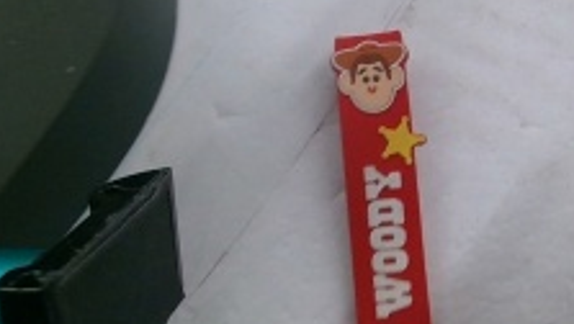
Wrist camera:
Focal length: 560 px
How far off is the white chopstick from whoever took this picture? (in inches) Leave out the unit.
No white chopstick visible.
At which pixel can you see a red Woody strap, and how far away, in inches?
[389, 250], 4.7in
